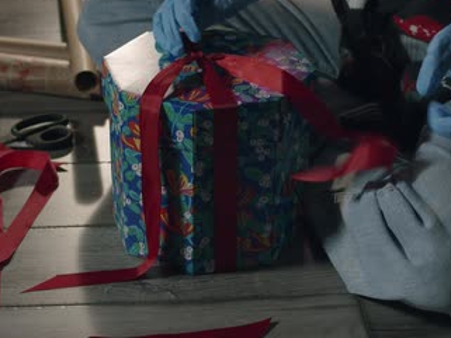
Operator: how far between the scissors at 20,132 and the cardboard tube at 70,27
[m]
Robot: 0.30 m.
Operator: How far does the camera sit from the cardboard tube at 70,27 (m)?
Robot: 2.15 m.
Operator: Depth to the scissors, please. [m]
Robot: 1.89 m.
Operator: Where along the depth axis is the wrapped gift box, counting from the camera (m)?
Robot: 1.54 m.
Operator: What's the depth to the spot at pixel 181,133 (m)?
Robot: 1.54 m.
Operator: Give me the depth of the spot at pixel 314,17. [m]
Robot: 1.93 m.
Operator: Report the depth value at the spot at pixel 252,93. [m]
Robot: 1.54 m.
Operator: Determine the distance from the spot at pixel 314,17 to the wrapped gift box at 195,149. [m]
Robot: 0.45 m.
